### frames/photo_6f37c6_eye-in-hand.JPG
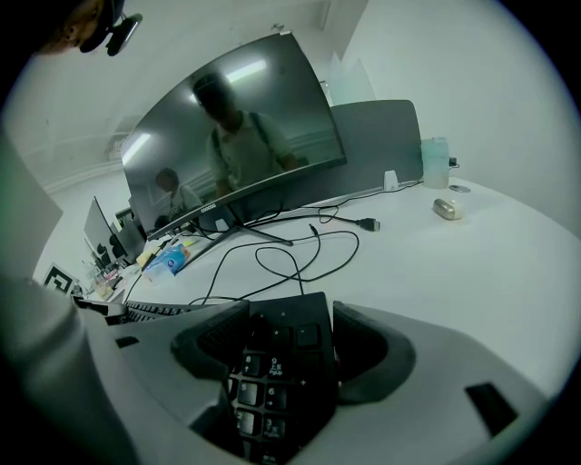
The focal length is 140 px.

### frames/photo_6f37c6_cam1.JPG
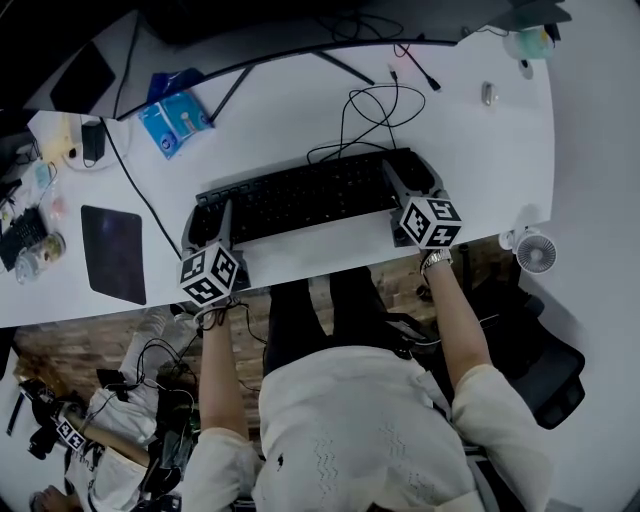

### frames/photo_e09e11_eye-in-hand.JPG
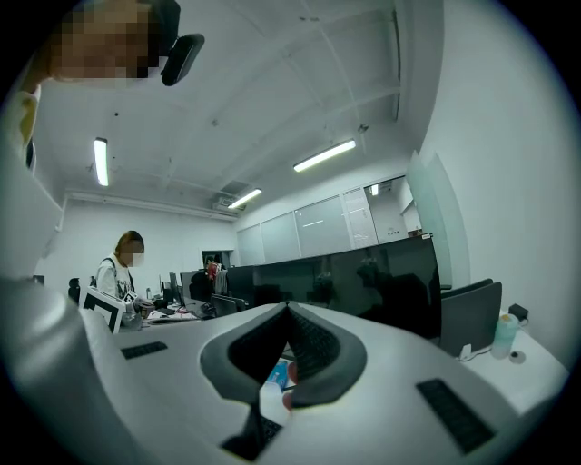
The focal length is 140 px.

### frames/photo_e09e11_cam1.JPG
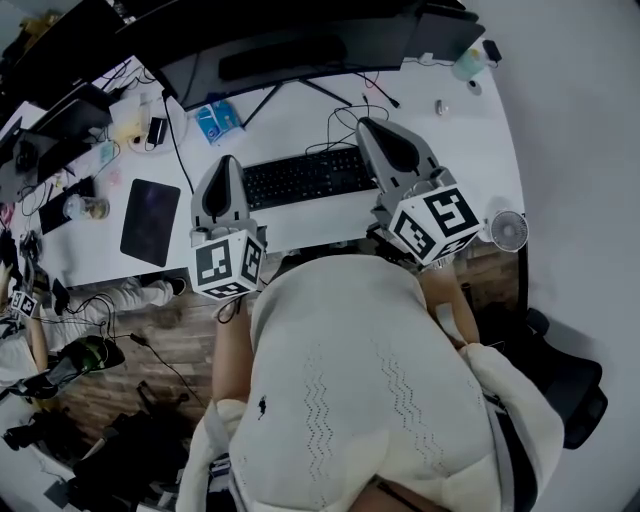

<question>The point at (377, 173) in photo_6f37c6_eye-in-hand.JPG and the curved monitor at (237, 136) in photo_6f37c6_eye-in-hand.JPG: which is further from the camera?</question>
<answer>point at (377, 173) in photo_6f37c6_eye-in-hand.JPG</answer>
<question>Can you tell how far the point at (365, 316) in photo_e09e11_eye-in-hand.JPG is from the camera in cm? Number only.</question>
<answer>30.3</answer>
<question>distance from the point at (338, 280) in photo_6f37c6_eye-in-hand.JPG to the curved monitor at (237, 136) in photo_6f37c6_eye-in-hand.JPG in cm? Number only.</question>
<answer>30.1</answer>
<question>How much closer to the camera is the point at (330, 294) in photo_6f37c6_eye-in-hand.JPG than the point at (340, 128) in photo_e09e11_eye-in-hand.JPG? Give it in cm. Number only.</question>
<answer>222.7</answer>
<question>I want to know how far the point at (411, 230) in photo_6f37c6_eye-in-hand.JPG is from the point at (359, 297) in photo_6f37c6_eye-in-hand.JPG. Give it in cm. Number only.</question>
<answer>14.8</answer>
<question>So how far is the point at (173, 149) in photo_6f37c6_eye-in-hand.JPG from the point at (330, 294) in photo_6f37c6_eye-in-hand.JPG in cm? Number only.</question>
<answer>42.6</answer>
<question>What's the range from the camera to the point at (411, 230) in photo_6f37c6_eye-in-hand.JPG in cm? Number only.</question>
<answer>17.2</answer>
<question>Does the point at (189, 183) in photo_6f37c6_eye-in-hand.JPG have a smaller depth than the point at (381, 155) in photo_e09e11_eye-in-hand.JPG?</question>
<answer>Yep</answer>
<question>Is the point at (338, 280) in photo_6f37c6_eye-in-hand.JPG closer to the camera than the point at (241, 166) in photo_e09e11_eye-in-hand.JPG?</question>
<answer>Yep</answer>
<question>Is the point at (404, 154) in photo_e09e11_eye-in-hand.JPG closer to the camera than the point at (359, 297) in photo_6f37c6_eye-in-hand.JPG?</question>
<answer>Nope</answer>
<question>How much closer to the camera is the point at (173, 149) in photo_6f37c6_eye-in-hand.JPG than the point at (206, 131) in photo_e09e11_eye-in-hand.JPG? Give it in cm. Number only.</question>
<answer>164.7</answer>
